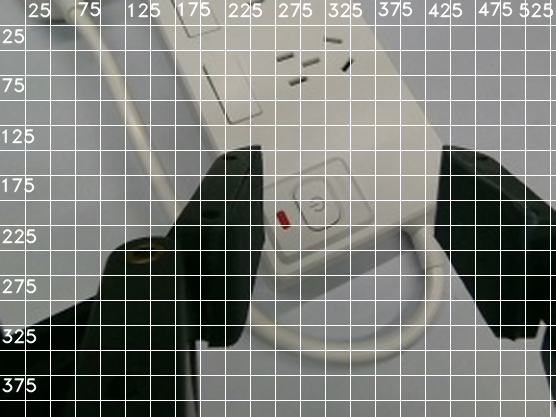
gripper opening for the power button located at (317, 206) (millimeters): 14
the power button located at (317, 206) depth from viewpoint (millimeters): 159
